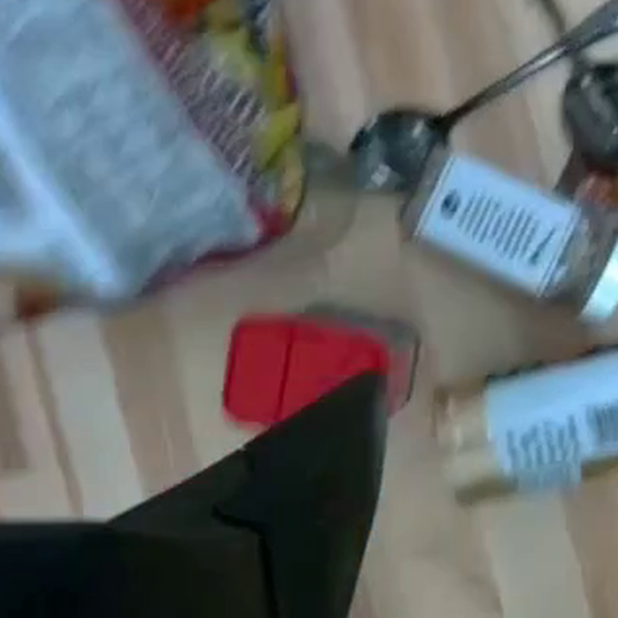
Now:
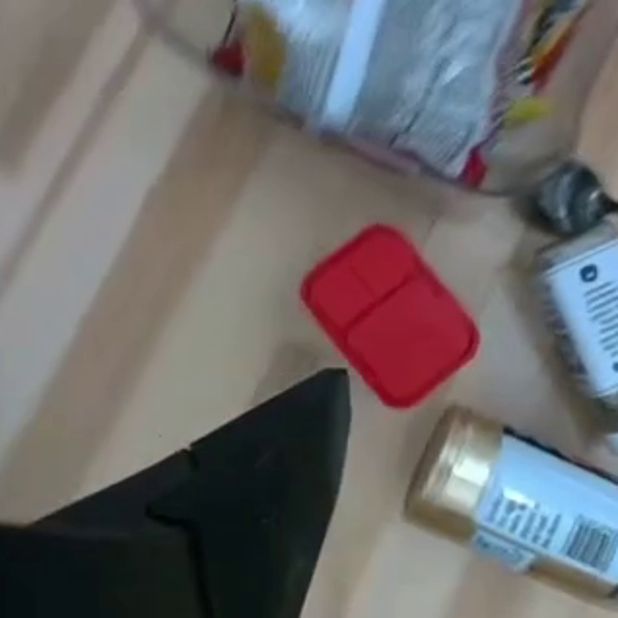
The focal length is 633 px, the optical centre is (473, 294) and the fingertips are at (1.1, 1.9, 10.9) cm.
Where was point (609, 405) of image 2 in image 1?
[554, 295]
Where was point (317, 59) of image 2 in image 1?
[64, 258]
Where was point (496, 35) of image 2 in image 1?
[162, 124]
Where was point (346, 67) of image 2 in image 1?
[81, 248]
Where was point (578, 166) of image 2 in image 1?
[378, 121]
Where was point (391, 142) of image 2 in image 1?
[183, 265]
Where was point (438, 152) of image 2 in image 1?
[221, 239]
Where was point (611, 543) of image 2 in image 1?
out of view
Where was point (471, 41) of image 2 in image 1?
[146, 149]
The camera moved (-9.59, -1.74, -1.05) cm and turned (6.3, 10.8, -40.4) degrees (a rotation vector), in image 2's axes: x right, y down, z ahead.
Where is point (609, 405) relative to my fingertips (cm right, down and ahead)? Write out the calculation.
Same point in image 1: (554, 295)
Lens distortion: small
With the camera's turn undone = (554, 295) rotated by (-6.3, -10.8, 40.4) degrees = (400, 371)
Disparity in x = 400 - 609 = -209 px
Pixels from centre = 400 - 473 = -73 px
Depth = (focal length · move right - pixels from centre · move ahead) / disparity = (633 · (-9.59) - (-73) · (-1.05)) / (-209) = (-6070.47 - 76.65) / (-209) = -6147.12 / (-209) = 29.4 cm
Right of the camera = (x - centre x) · depth / focal length = (609 - 473) · 29.4 / 633 = 6.3 cm
Down from the camera = (y - centre y) · depth / focal length = (405 - 294) · 29.4 / 633 = 5.2 cm
From the fingertips = (right, down, depth) - fingertips = (6.3, 5.2, 29.4) - (1.1, 1.9, 10.9) = (5.2, 3.3, 18.5) cm
Between the fingers? no
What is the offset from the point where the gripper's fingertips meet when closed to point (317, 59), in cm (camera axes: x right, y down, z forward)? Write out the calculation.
Same point in image 1: (64, 258)
Lens distortion: small
With the camera's turn undone = (64, 258) rotated by (-6.3, -10.8, 40.4) degrees = (12, -7)
Disparity in x = 12 - 317 = -305 px
Pixels from centre = 12 - 473 = -461 px
Depth = (focal length · move right - pixels from centre · move ahead) / disparity = (633 · (-9.59) - (-461) · (-1.05)) / (-305) = (-6070.47 - 484.05) / (-305) = -6554.52 / (-305) = 21.5 cm
Right of the camera = (x - centre x) · depth / focal length = (317 - 473) · 21.5 / 633 = -5.3 cm
Down from the camera = (y - centre y) · depth / focal length = (59 - 294) · 21.5 / 633 = -8.0 cm
From the fingertips = (right, down, depth) - fingertips = (-5.3, -8.0, 21.5) - (1.1, 1.9, 10.9) = (-6.4, -9.9, 10.6) cm
Between the fingers? no
